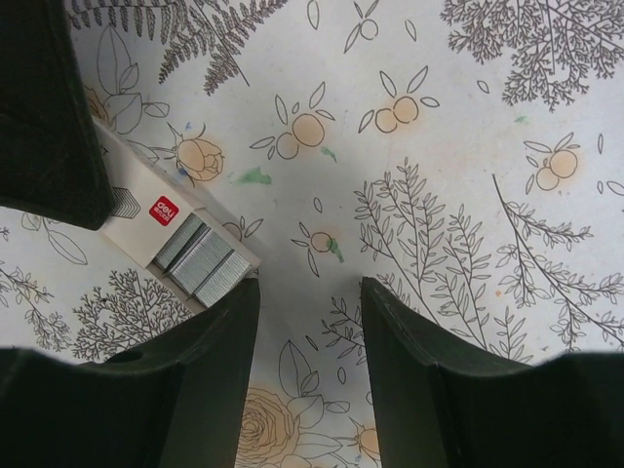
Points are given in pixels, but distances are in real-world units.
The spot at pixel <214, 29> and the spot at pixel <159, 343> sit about 117 mm from each other.
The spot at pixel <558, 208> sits 142 mm from the camera.
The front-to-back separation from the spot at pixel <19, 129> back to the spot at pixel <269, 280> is 57 mm.
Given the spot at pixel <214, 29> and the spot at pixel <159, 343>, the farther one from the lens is the spot at pixel <214, 29>.
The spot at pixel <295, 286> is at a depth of 155 mm.
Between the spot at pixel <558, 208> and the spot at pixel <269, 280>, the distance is 114 mm.
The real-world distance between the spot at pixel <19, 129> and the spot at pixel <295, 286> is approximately 102 mm.
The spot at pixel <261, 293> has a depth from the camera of 157 mm.
